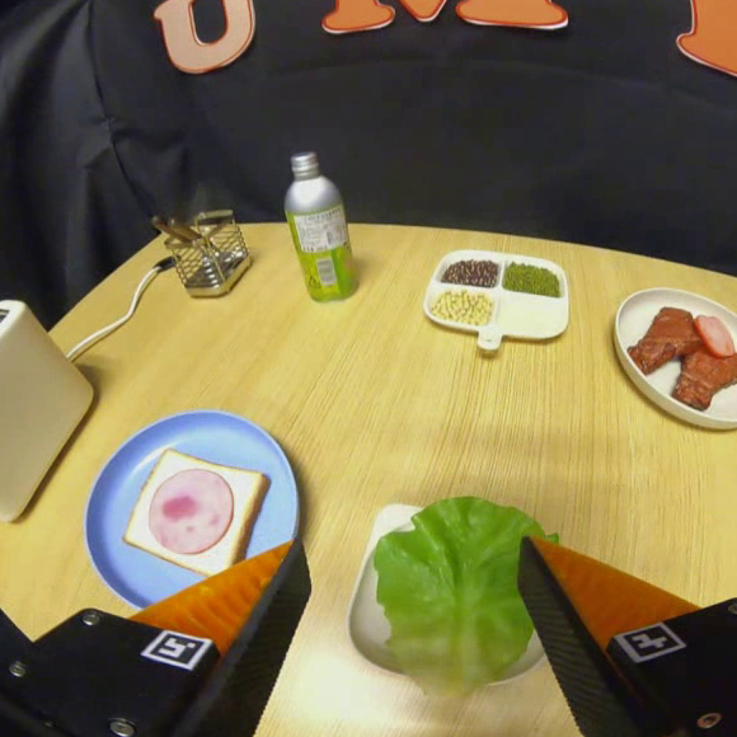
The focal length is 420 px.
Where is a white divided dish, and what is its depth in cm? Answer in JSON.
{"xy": [535, 314], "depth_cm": 42.3}
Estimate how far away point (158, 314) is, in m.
0.52
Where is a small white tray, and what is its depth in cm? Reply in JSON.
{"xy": [366, 616], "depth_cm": 23.5}
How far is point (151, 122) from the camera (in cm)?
68.5
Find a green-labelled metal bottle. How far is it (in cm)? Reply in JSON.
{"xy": [319, 229], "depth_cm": 40.4}
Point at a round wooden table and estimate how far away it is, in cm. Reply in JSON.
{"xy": [402, 413], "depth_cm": 36.8}
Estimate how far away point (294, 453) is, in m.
0.34
